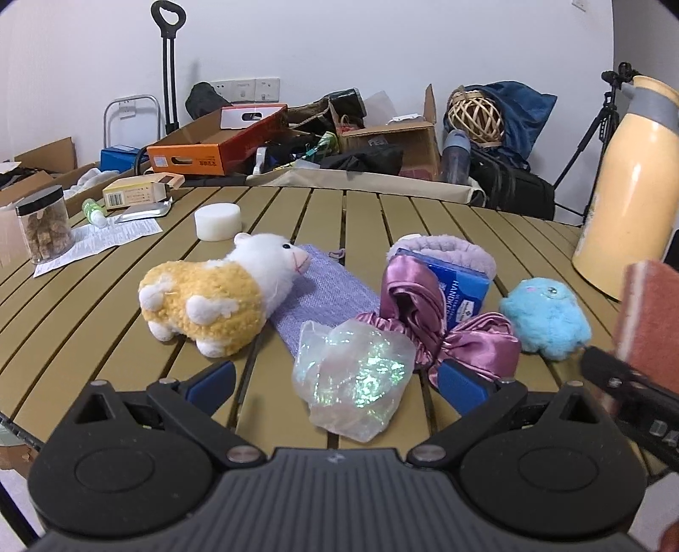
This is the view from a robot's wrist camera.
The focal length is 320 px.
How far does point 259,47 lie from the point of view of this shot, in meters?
About 0.839 m

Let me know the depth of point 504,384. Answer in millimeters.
About 92 mm

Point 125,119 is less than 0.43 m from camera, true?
No

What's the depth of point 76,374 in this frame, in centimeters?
About 17.3 cm

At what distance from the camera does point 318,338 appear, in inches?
About 6.3 in

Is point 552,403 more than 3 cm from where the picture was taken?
Yes

